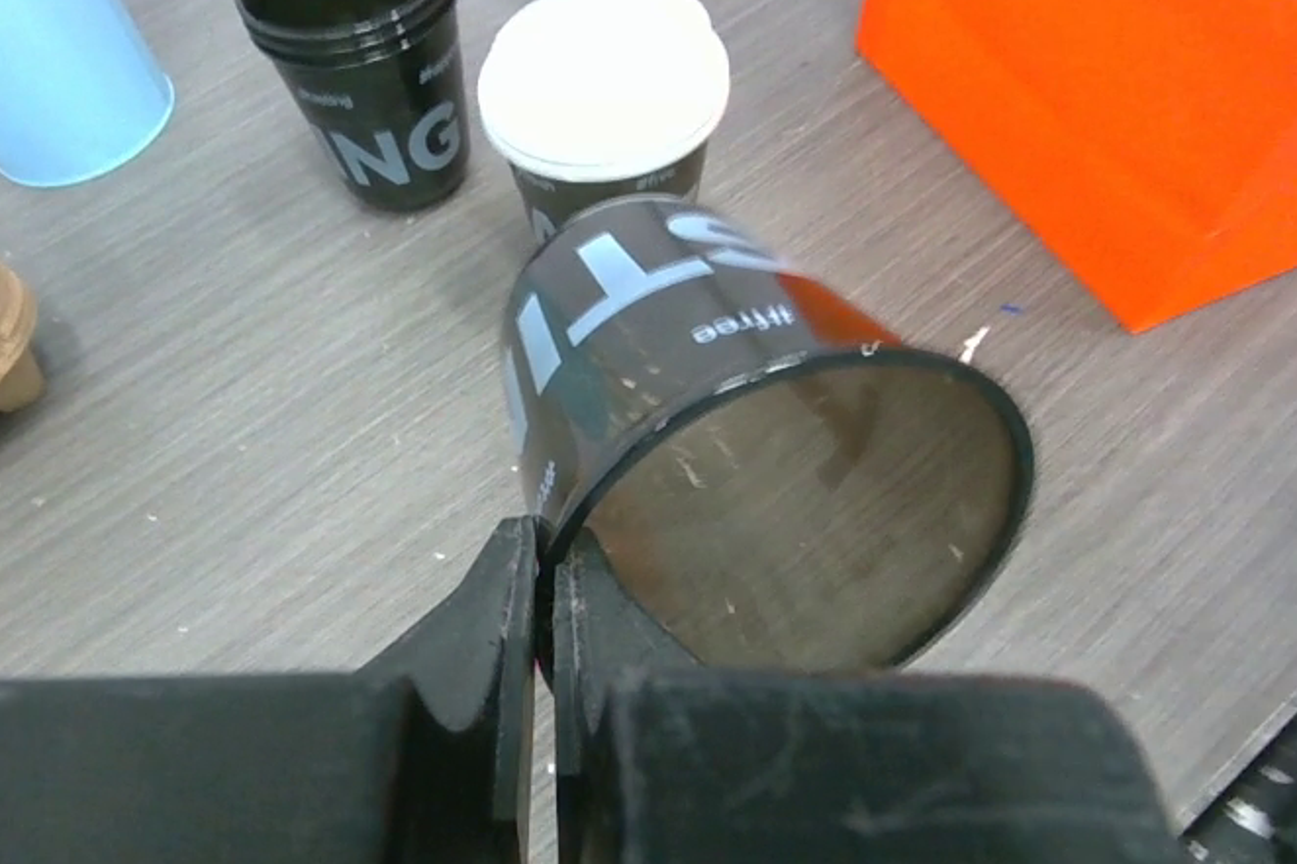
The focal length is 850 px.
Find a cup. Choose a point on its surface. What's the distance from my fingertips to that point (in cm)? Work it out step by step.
Where the fingertips would meet: at (542, 548), depth ≈ 14.9 cm
Cup: at (606, 69), depth ≈ 28.1 cm
Ahead = object depth - fingertip depth = 28.1 - 14.9 = 13.2 cm
Right of the fingertips ≈ 1.9 cm
Down from the fingertips ≈ -14.3 cm
Distance = √(ahead² + right² + down²) = √(13.2² + 1.9² + (-14.3)²) = 19.6 cm
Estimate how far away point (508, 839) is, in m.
0.065
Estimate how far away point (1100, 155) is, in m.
0.311
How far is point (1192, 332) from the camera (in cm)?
31.6
